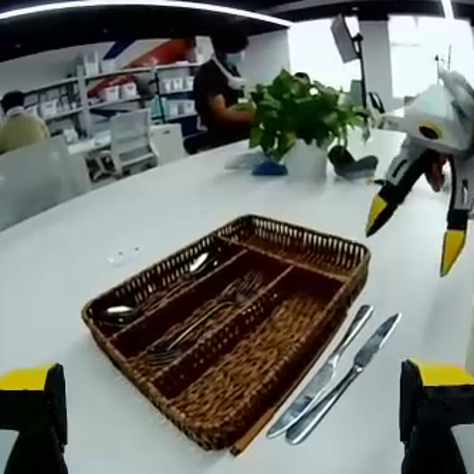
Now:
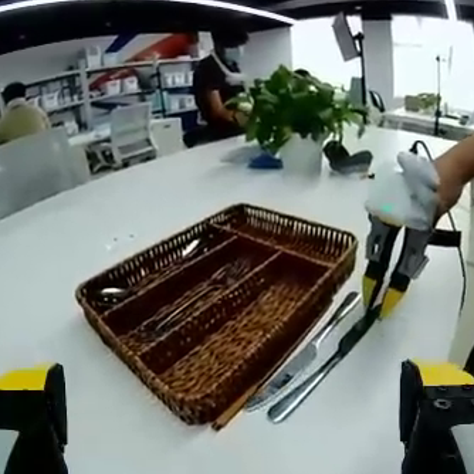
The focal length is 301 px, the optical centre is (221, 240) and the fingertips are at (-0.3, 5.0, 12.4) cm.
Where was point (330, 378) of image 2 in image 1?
[347, 395]
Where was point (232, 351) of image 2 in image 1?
[247, 372]
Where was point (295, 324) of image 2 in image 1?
[312, 343]
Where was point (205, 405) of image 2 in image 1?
[223, 432]
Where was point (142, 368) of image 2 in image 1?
[156, 394]
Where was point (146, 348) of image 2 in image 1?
[159, 373]
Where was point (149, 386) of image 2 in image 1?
[164, 413]
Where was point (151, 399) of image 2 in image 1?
[165, 424]
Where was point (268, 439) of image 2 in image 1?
[285, 460]
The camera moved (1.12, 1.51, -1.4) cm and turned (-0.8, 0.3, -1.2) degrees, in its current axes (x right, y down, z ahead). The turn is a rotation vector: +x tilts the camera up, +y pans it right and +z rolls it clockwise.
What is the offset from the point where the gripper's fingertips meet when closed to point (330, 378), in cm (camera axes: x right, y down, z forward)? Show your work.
Match in image 1: (347, 395)
Lens distortion: too large to triangulate
Depth by eye: about 27.6 cm
Right of the camera: about 11.4 cm
Down from the camera: about 14.4 cm
Offset = (right, down, depth) - fingertips = (11.4, 14.4, 27.6) - (-0.3, 5.0, 12.4) = (11.7, 9.4, 15.2) cm
Between the fingers? no
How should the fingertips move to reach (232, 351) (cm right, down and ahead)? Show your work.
Match in image 1: (247, 372)
Lens distortion: too large to triangulate
Depth by eye: about 32.2 cm
Right of the camera: about 1.1 cm
Down from the camera: about 12.5 cm
Offset = (right, down, depth) - fingertips = (1.1, 12.5, 32.2) - (-0.3, 5.0, 12.4) = (1.4, 7.5, 19.8) cm
Between the fingers? no
